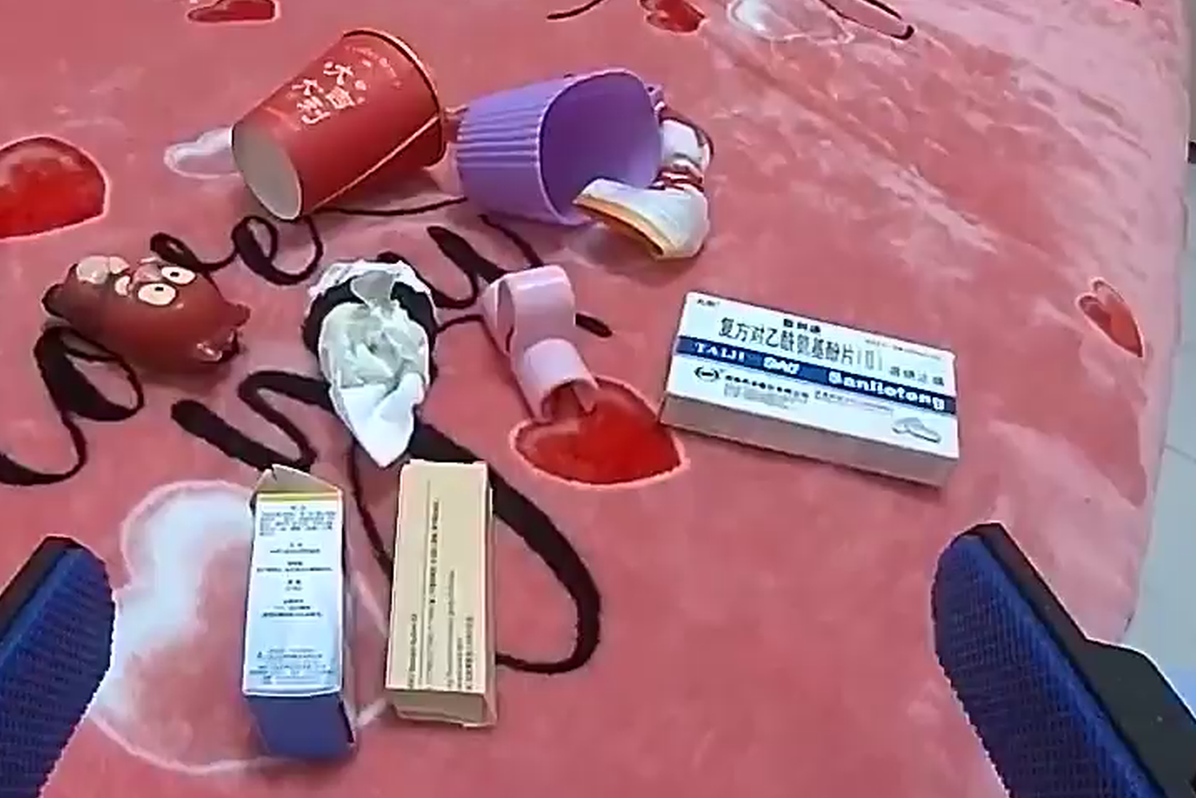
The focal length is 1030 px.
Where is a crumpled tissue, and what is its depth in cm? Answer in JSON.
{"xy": [379, 358], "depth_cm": 36.0}
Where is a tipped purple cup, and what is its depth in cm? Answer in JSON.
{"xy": [551, 144], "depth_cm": 43.9}
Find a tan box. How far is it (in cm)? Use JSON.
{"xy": [446, 595], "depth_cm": 28.5}
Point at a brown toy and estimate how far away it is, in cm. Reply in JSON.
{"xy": [145, 308], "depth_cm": 36.1}
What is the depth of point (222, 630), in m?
0.286
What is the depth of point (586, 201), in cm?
44.4
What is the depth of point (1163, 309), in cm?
50.3
